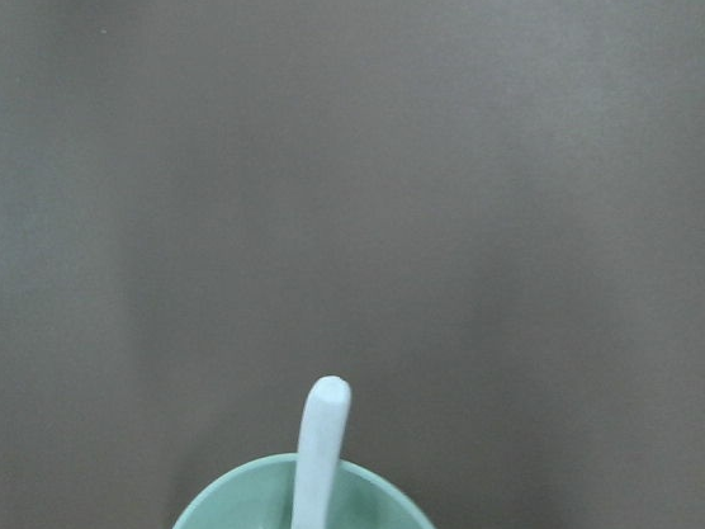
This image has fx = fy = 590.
Point (429, 128) appears at a camera distance of 0.331m.
Along the camera's viewing axis, point (610, 300) is 0.292m out.
The photo places point (700, 145) at a depth of 0.295m.
The distance between the lens and point (500, 310) is 0.302m.
Straight-line distance, point (700, 145) to point (610, 300): 0.089m.
In camera coordinates, point (173, 448) has a depth of 0.332m.
In this image, the depth of point (473, 475) is roughly 0.289m.
